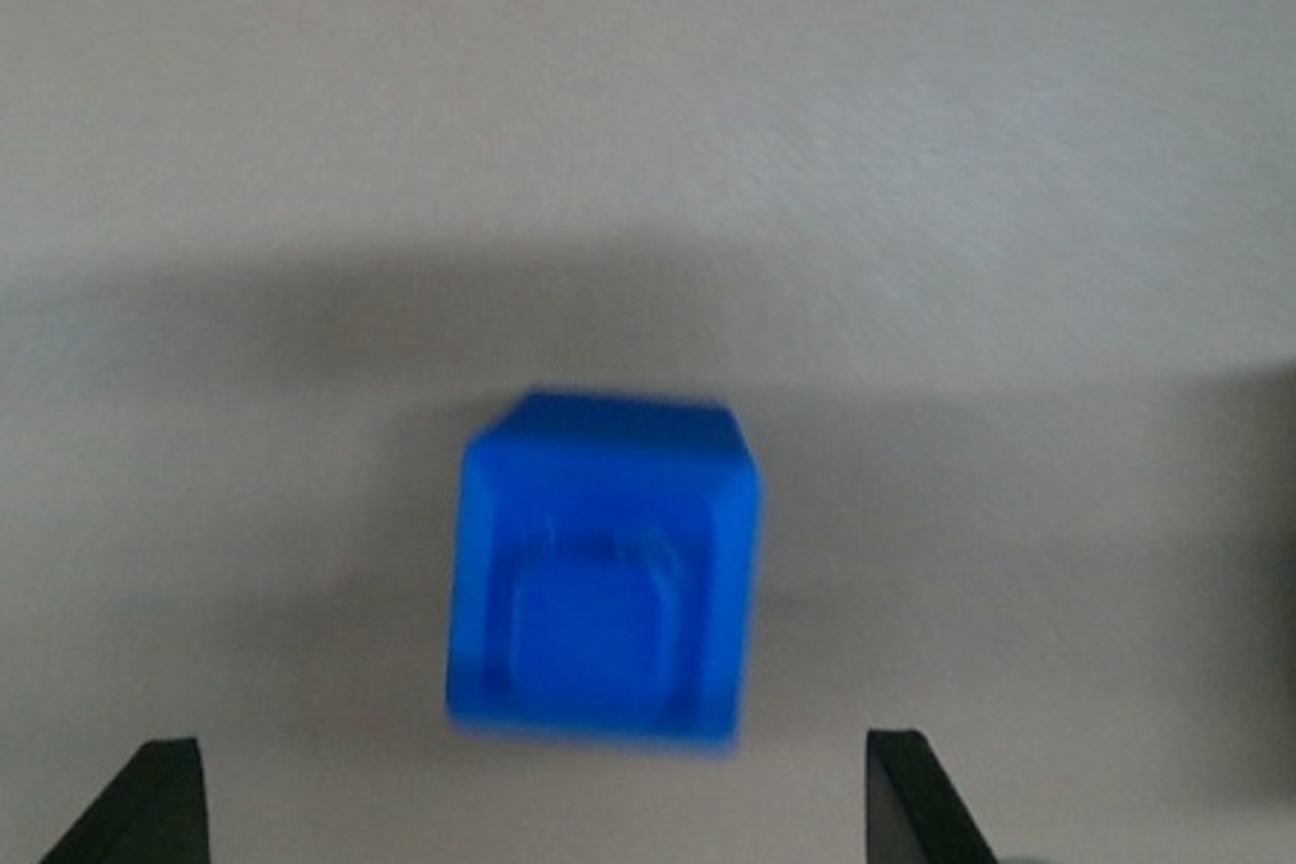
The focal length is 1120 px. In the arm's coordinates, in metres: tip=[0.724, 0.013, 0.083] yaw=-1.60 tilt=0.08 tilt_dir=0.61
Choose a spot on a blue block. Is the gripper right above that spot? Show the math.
Blue block: at (607, 543)
Where the gripper would land: (556, 691)
Error right in the image ≈ 0.007 m
Error up in the image ≈ 0.021 m
Image right, in the arm's axes = (cos(yaw), sin(yaw)) = (cos(-1.60), sin(-1.60)) = (-0.029, -1.000)
Image up, in the arm's axes = (-sin(yaw), cos(yaw)) = (1.000, -0.029)
Move = error right · image right + error up · image up = 0.007 · (-0.029, -1.000) + 0.021 · (1.000, -0.029) = (0.021, -0.008) m
New position = tip + move = (0.724, 0.013) + (0.021, -0.008) = (0.745, 0.005) m
Length of the move = √(0.021² + (-0.008)²) = 0.022 m
Lined up (within 0.02 m)? 0.022 ≥ 0.02, so no
